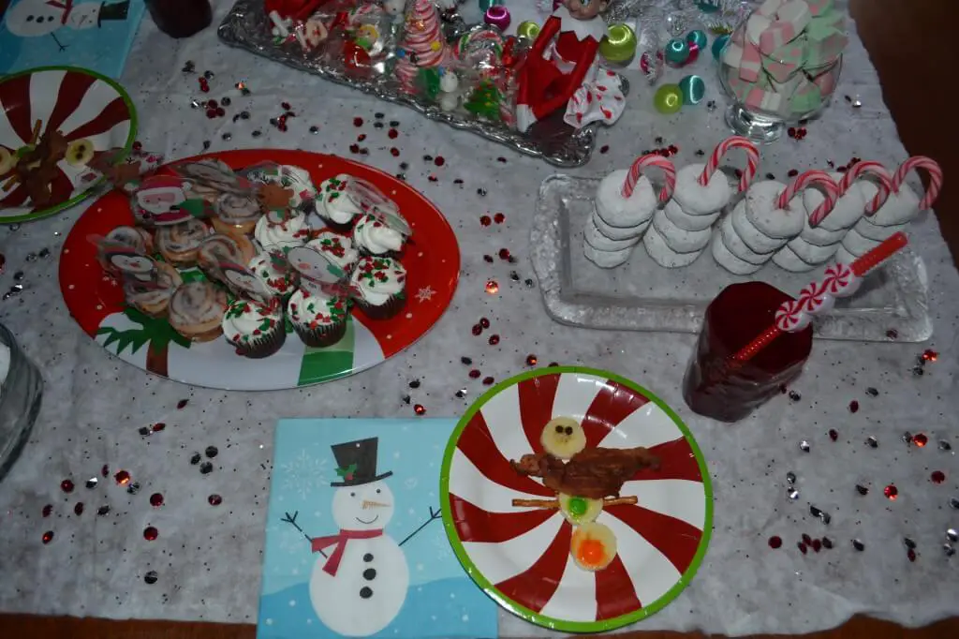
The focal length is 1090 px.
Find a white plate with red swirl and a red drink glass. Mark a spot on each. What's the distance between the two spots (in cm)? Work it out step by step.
White plate with red swirl: at (555, 537), depth: about 85.8 cm
Red drink glass: at (730, 335), depth: about 84.2 cm
Difference across the image: about 20.8 cm
Depth difference = 85.8 - 84.2 = 1.6 cm
Total distance = sqrt(difference across the image^2 + depth difference^2) = sqrt(20.8^2 + 1.6^2) = 20.9 cm
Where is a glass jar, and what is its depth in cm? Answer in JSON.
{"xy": [765, 86], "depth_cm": 102.0}
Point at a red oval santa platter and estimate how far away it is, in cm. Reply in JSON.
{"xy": [292, 357], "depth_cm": 93.6}
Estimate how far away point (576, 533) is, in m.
0.854
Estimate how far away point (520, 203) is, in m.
1.035
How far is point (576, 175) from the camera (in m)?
1.044
